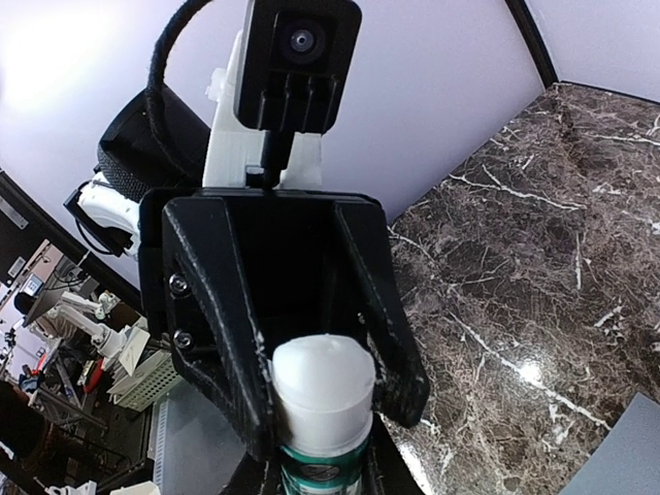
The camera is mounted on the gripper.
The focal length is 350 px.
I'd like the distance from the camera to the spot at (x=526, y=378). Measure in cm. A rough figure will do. 32 cm.
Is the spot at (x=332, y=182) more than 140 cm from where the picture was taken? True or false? False.
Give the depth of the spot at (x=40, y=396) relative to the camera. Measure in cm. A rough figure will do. 223 cm.
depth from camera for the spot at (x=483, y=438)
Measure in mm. 308 mm.
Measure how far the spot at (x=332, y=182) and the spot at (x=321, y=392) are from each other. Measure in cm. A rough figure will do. 60 cm.
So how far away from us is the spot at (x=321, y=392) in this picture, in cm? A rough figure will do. 6 cm.
